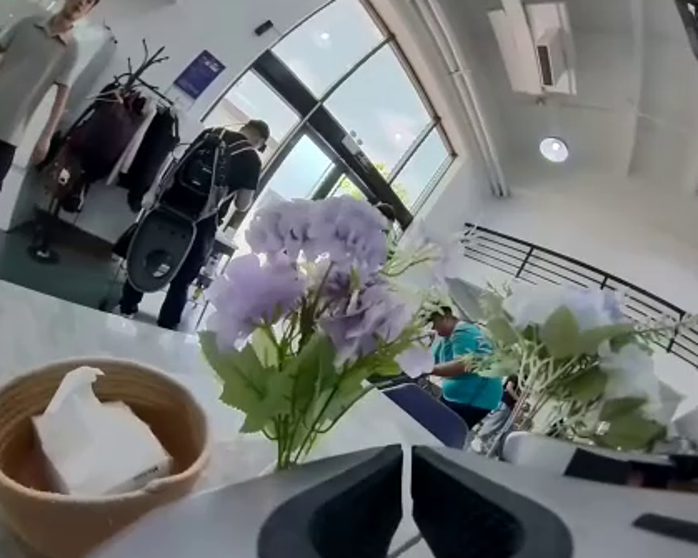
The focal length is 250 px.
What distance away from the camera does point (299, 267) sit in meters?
0.13

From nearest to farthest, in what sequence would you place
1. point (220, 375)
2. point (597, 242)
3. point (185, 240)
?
point (220, 375) → point (185, 240) → point (597, 242)

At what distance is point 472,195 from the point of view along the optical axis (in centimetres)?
496.7

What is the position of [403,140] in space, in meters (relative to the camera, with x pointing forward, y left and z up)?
(4.069, -0.848, 2.396)

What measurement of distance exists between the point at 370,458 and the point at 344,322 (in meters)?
0.07

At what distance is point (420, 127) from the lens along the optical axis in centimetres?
411.8

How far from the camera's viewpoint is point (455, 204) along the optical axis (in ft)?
15.89

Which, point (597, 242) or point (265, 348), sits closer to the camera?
point (265, 348)

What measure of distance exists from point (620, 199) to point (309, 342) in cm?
613.1

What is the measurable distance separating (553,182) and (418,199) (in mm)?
2981

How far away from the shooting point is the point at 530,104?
11.280 ft

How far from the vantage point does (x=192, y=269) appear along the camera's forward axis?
1.57 metres

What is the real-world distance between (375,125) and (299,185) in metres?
1.52

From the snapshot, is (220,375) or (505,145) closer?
(220,375)

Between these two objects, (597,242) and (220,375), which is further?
(597,242)

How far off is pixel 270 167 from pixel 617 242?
575.6cm

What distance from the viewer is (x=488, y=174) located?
4.78m

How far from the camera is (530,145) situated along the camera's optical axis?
409.0 cm

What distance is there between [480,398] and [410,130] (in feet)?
14.20

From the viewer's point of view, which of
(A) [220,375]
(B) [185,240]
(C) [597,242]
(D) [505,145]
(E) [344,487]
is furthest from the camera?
(D) [505,145]

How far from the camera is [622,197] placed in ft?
10.08

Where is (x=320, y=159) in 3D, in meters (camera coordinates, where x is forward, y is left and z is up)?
(3.578, 0.439, 1.715)

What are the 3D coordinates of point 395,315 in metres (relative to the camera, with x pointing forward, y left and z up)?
(0.132, -0.025, -0.019)
